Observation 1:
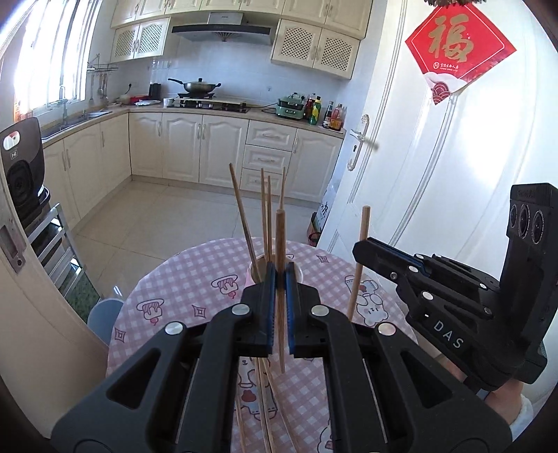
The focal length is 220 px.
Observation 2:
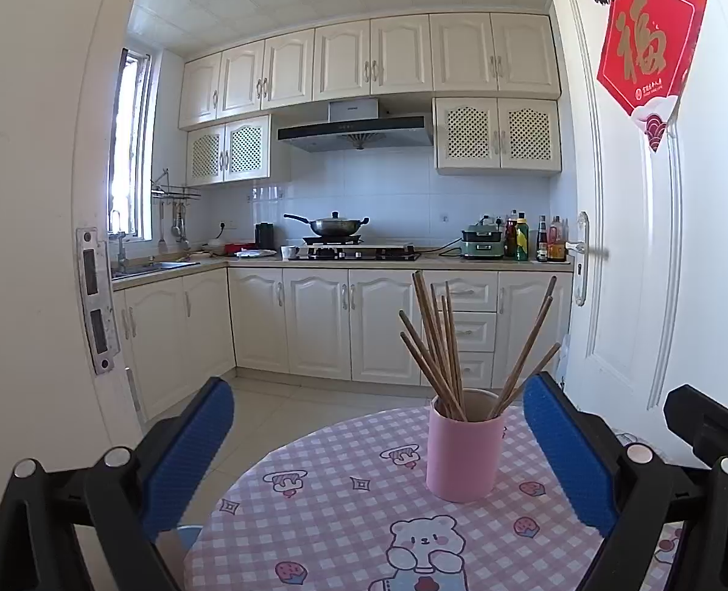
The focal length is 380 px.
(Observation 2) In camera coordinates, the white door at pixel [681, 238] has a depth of 47 cm.
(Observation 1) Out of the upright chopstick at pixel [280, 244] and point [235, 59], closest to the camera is the upright chopstick at pixel [280, 244].
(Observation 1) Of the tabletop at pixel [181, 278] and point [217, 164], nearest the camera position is the tabletop at pixel [181, 278].
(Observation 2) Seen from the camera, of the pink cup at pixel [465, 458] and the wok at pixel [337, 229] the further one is the wok.
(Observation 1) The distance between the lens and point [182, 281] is 37 cm.
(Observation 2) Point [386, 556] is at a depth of 29 cm.
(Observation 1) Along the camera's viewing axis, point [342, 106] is 182 cm out.
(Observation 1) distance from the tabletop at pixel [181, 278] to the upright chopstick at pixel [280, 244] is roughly 32 cm
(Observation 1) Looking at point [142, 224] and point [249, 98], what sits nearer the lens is point [142, 224].
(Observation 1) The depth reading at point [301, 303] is 9 cm.
